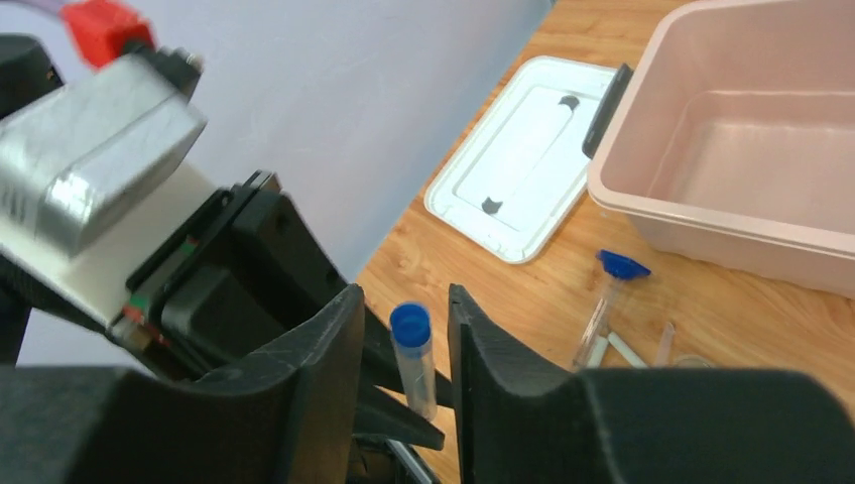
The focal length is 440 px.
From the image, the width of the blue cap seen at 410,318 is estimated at 0.012 m.
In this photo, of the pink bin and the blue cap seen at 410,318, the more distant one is the pink bin.
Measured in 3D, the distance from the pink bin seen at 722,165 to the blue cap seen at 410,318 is 0.462 m.
